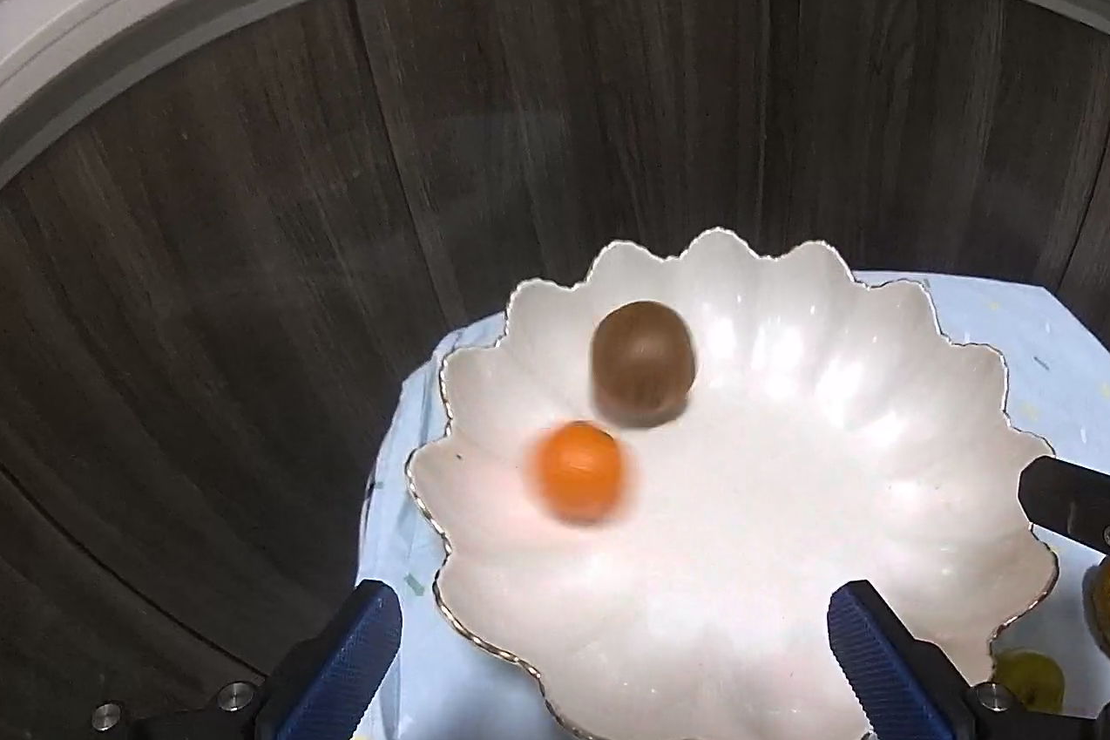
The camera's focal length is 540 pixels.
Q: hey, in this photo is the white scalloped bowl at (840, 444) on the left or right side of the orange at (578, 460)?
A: right
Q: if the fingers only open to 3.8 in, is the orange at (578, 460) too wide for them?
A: no
